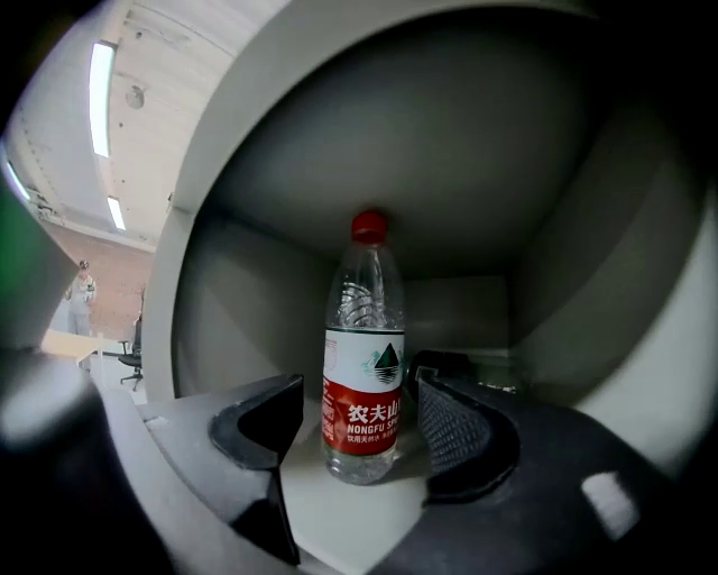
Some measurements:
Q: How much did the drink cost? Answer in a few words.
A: Can't tell from the photo.
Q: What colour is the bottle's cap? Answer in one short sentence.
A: The bottle's cap is red.
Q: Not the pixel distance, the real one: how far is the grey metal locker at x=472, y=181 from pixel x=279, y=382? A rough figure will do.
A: Roughly 18 centimetres in a straight line.
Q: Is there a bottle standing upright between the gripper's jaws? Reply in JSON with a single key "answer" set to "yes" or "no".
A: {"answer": "yes"}
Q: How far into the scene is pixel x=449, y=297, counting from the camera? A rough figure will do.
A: 32 centimetres, roughly.
